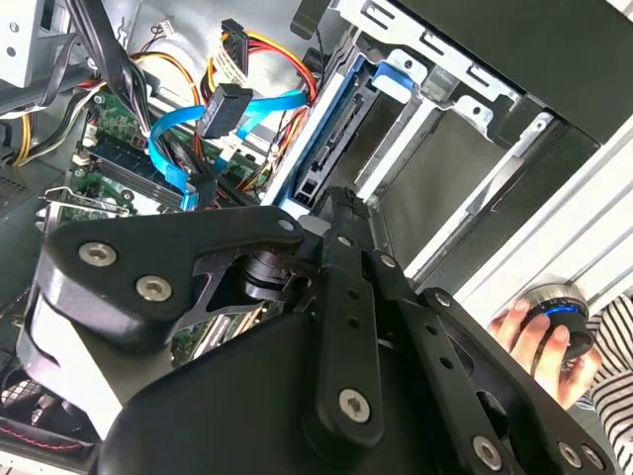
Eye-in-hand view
Which is further into the scene, point x=257, y=347 or point x=383, y=307? Tell me briefly.
Out of point x=257, y=347 and point x=383, y=307, the one further from the camera is point x=383, y=307.
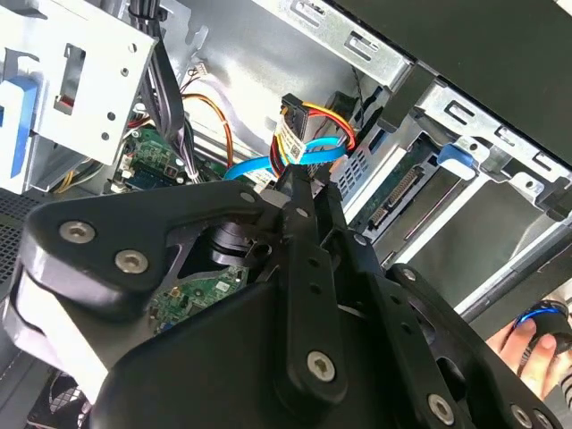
Which is further into the scene, point x=88, y=249 or point x=445, y=83? Tell me briefly.
Out of point x=88, y=249 and point x=445, y=83, the one further from the camera is point x=445, y=83.
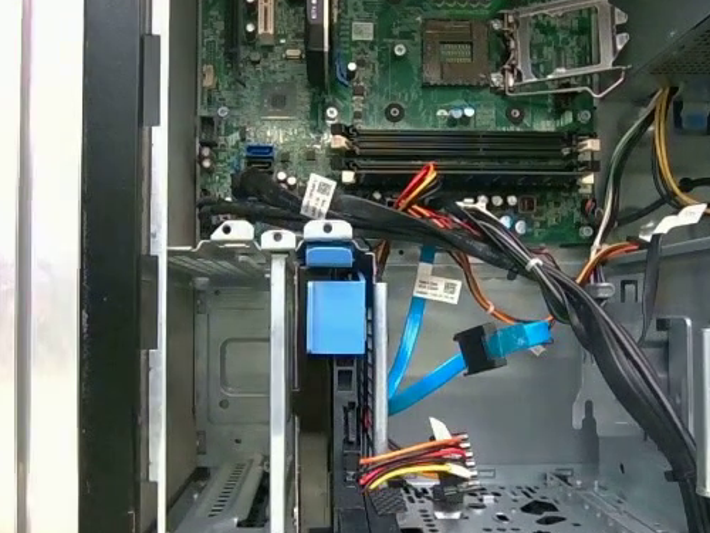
Which is further into the scene, point x=385, y=185 or point x=131, y=347? Tell me briefly.
Out of point x=385, y=185 and point x=131, y=347, the one further from the camera is point x=385, y=185.
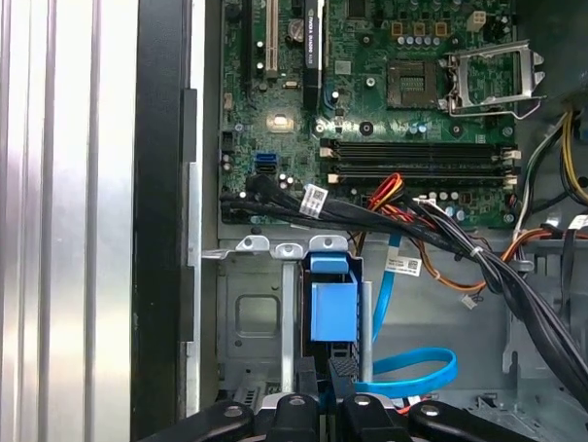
Which is further into the scene, point x=25, y=254 or point x=381, y=218? Tell me briefly.
Out of point x=25, y=254 and point x=381, y=218, the one further from the camera is point x=25, y=254.
